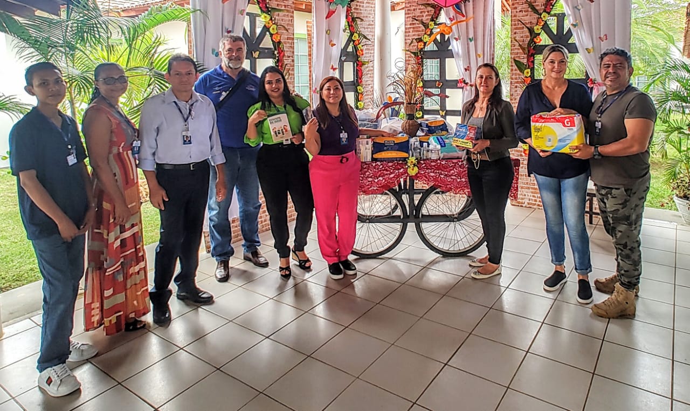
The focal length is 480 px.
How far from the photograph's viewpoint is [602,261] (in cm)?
404

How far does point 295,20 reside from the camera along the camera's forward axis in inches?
324

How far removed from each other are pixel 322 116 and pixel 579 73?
6457 mm

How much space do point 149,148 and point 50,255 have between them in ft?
2.69

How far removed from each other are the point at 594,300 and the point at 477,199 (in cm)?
107

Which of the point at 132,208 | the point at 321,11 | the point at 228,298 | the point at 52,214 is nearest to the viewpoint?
the point at 52,214

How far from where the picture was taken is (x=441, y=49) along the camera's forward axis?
21.1 feet

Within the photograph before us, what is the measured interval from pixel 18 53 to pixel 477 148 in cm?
307

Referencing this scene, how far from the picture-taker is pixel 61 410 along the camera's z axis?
2.30 metres

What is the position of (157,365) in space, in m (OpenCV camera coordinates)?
(-1.04, 0.89, 2.65)

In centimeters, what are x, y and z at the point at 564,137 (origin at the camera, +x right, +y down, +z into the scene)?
(134, -42, 292)

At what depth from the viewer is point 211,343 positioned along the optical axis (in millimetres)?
2875

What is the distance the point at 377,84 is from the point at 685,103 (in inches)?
148

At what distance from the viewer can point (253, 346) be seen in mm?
2834

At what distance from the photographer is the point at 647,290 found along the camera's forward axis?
347 centimetres

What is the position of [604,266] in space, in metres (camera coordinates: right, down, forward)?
(2.13, 0.50, 3.92)

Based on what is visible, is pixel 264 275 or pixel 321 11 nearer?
pixel 264 275

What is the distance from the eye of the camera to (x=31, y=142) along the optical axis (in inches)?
87.7

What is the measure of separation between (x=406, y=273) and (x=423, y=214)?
0.57m

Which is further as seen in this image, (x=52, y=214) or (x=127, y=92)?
(x=127, y=92)

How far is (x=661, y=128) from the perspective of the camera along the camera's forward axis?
18.2 feet

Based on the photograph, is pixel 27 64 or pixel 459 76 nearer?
pixel 27 64

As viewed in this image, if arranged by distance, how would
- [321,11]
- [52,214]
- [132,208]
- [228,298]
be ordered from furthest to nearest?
[321,11]
[228,298]
[132,208]
[52,214]
